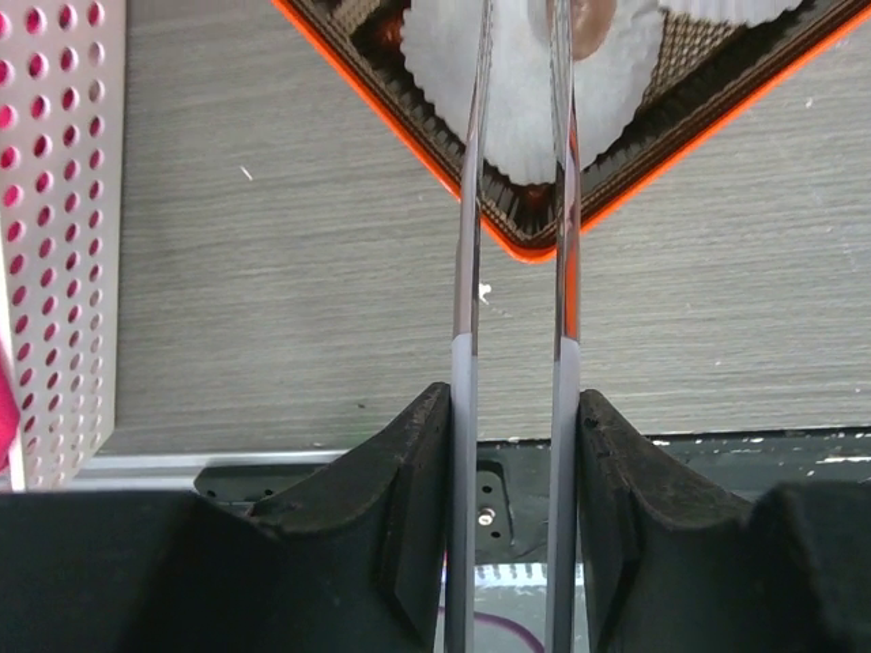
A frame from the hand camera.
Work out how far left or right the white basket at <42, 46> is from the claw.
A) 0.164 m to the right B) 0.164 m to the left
B
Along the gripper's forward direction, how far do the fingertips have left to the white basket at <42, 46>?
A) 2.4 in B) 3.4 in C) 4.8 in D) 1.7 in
C
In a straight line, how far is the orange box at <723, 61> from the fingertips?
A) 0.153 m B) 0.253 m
A
